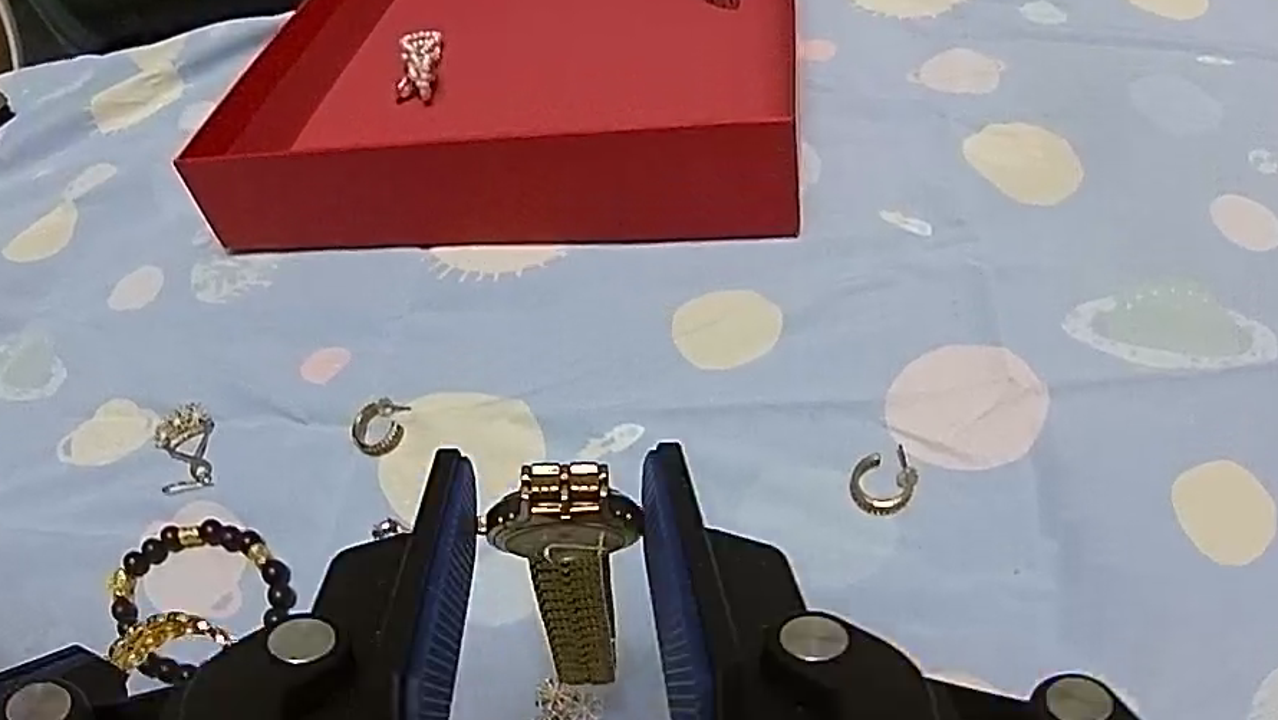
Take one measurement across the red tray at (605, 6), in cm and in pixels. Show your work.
Actual size: about 25.0 cm
Opposite edges: (242, 75), (794, 50)
Size in the image = sqrt((794 - 242)^2 + (75 - 50)^2) = 553 px
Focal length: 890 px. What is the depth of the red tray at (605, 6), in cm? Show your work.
Distance = focal length * actual size / size in the image = 890 * 25.0 / 553 = 40.2 cm
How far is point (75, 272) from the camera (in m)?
0.379
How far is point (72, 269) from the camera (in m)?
0.381
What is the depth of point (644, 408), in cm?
25.4
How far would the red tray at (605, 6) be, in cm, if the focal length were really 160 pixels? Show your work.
Distance = focal length * actual size / size in the image = 160 * 25.0 / 553 = 7.2 cm
